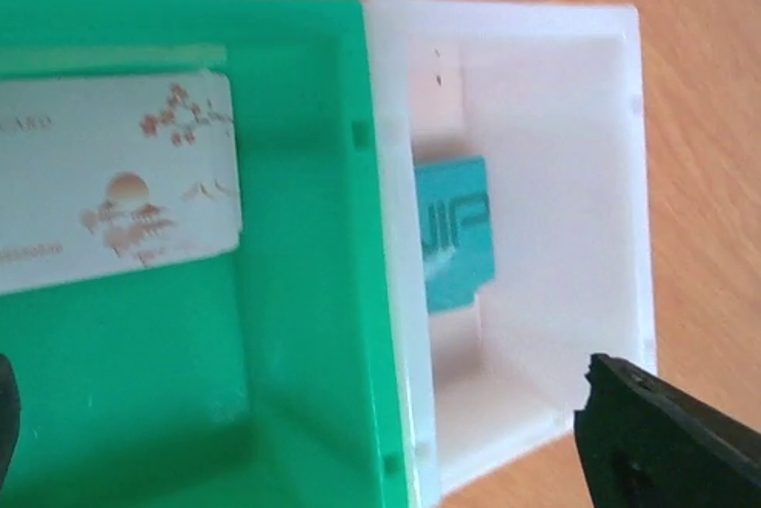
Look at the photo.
The white credit card at pixel <45, 180>, compared to the green tray at pixel <212, 404>, appears on the left side in the image.
Gripper direction (vertical, image) to get away from the green tray at pixel <212, 404>: up.
